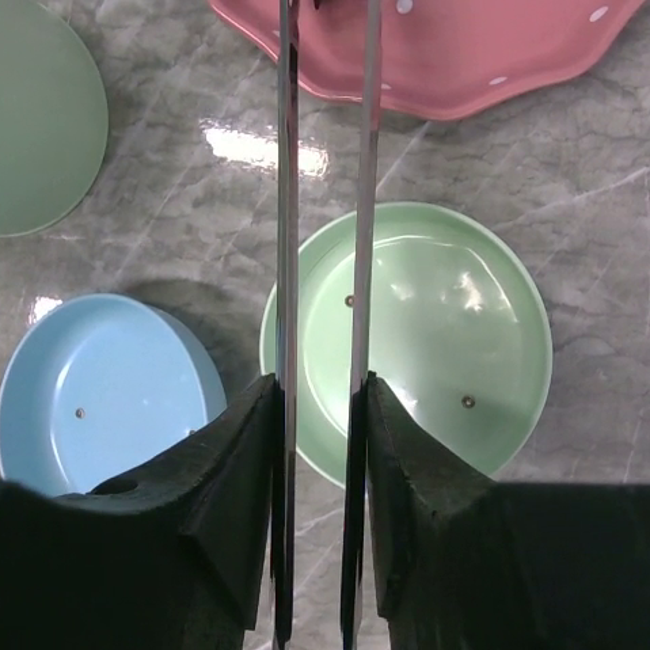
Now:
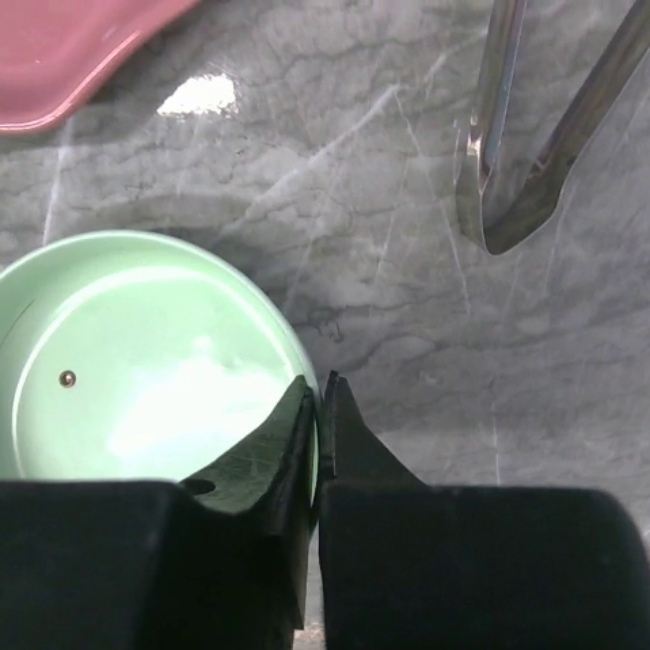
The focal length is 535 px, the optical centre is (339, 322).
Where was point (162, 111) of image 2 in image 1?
[490, 137]
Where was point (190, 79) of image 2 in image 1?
[517, 123]
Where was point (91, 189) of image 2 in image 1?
[421, 170]
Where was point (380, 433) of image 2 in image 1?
[552, 406]
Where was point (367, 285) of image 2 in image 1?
[582, 293]
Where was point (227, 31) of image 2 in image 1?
[552, 103]
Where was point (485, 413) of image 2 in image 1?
[633, 414]
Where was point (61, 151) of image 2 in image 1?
[412, 141]
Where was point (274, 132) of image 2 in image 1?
[558, 172]
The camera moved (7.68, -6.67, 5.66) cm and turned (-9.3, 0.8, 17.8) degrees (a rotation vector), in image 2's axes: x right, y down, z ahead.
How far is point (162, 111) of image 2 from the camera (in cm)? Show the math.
Match in image 1: (490, 137)
Lens distortion: small
With the camera's turn undone = (490, 137) rotated by (9.3, -0.8, -17.8) degrees = (411, -5)
Parallax in x = 411 - 162 = 249 px
Pixels from centre = 411 - 339 = 72 px
Depth = (focal length × move right - pixels from centre × move ahead) / parallax = (535 × 7.68 - 72 × 5.66) / 249 = (4108.8 - 407.52) / 249 = 3701.28 / 249 = 14.9 cm
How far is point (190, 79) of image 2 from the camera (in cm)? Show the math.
Match in image 1: (517, 123)
Lens distortion: small
With the camera's turn undone = (517, 123) rotated by (9.3, -0.8, -17.8) degrees = (435, -30)
Parallax in x = 435 - 190 = 245 px
Pixels from centre = 435 - 339 = 96 px
Depth = (focal length × move right - pixels from centre × move ahead) / parallax = (535 × 7.68 - 96 × 5.66) / 245 = (4108.8 - 543.36) / 245 = 3565.44 / 245 = 14.6 cm
